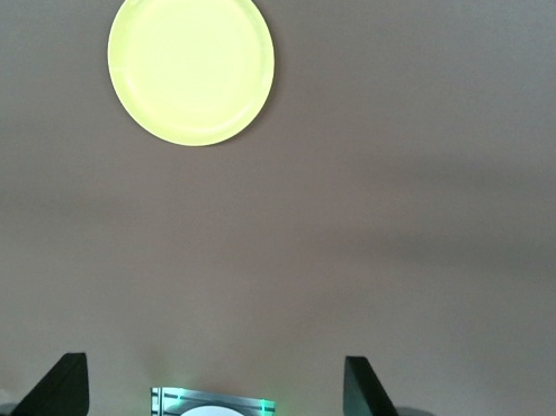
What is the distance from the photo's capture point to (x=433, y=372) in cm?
64.0

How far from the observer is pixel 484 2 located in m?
0.468

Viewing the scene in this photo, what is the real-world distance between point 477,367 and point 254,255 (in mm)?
359

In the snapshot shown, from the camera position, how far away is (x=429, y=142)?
1.709ft

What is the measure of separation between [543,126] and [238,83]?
1.153 ft

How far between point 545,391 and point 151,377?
578mm

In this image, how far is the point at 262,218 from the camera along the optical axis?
0.558m

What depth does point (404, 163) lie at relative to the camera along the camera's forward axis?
20.90 inches

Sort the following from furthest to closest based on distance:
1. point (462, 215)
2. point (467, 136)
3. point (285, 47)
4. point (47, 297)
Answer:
point (47, 297) → point (462, 215) → point (467, 136) → point (285, 47)

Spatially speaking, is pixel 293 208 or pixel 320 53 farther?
pixel 293 208

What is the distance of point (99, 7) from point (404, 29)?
336 millimetres

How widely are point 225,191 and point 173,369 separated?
0.298 metres

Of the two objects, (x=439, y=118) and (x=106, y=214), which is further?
(x=106, y=214)

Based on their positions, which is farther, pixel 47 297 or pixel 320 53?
pixel 47 297

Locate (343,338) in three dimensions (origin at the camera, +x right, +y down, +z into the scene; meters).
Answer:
(0.092, 0.186, 0.622)

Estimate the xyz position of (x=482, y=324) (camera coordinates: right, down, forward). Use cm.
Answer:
(27.8, 15.9, 60.9)

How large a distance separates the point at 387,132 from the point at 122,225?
35.5 cm

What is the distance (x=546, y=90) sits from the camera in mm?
500

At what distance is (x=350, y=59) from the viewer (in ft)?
1.603

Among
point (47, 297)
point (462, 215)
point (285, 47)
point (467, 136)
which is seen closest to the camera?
point (285, 47)

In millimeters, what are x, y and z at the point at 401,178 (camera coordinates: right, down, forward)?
(148, -36, 537)

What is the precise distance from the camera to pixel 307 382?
65.1 centimetres

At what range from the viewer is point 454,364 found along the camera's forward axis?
634mm
